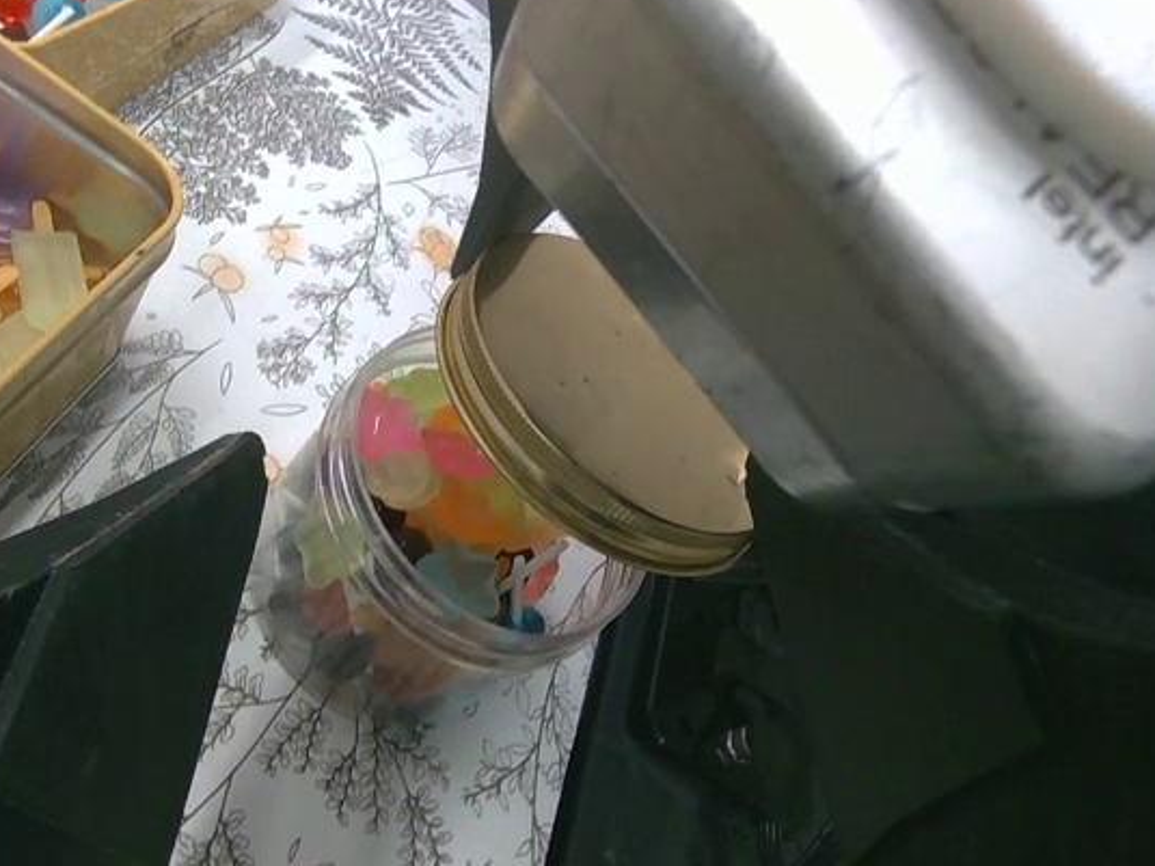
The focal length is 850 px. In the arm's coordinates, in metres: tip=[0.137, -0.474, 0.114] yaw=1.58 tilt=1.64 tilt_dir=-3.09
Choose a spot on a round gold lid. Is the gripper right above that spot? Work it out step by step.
Round gold lid: pixel (594, 422)
Spot straight below the gripper: (362, 584)
Gap right in the picture ≈ 0.018 m
Gap up in the picture ≈ 0.014 m
Picture right, in the arm's axes = (cos(yaw), sin(yaw)) = (cos(1.58), sin(1.58)) = (-0.009, 1.000)
Picture up, in the arm's axes = (-sin(yaw), cos(yaw)) = (-1.000, -0.009)
Move = gap right · picture right + gap up · picture up = 0.018 · (-0.009, 1.000) + 0.014 · (-1.000, -0.009) = (-0.014, 0.018) m
Goal = tip + move = (0.137, -0.474) + (-0.014, 0.018) = (0.123, -0.456) m
Length of the move = √((-0.014)² + 0.018²) = 0.023 m
Lined up (within 0.02 m)? 0.023 ≥ 0.02, so no
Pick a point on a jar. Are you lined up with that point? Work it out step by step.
Jar: pixel (439, 551)
Spot straight below the gripper: (362, 584)
Gap right in the picture ≈ 0.016 m
Gap up in the picture ≈ 0.013 m
Picture right, in the arm's axes = (cos(yaw), sin(yaw)) = (cos(1.58), sin(1.58)) = (-0.009, 1.000)
Picture up, in the arm's axes = (-sin(yaw), cos(yaw)) = (-1.000, -0.009)
Move = gap right · picture right + gap up · picture up = 0.016 · (-0.009, 1.000) + 0.013 · (-1.000, -0.009) = (-0.013, 0.016) m
Goal = tip + move = (0.137, -0.474) + (-0.013, 0.016) = (0.124, -0.458) m
Length of the move = √((-0.013)² + 0.016²) = 0.021 m
Lined up (within 0.02 m)? 0.021 ≥ 0.02, so no
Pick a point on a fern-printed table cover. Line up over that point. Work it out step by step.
Fern-printed table cover: pixel (320, 137)
Spot straight below the gripper: (362, 584)
Gap right in the picture ≈ -0.030 m
Gap up in the picture ≈ 0.197 m
Picture right, in the arm's axes = (cos(yaw), sin(yaw)) = (cos(1.58), sin(1.58)) = (-0.009, 1.000)
Picture up, in the arm's axes = (-sin(yaw), cos(yaw)) = (-1.000, -0.009)
Move = gap right · picture right + gap up · picture up = -0.030 · (-0.009, 1.000) + 0.197 · (-1.000, -0.009) = (-0.197, -0.032) m
Goal = tip + move = (0.137, -0.474) + (-0.197, -0.032) = (-0.060, -0.506) m
Length of the move = √((-0.197)² + (-0.032)²) = 0.200 m
Lined up before moving (within 0.02 m)? 0.200 ≥ 0.02, so no
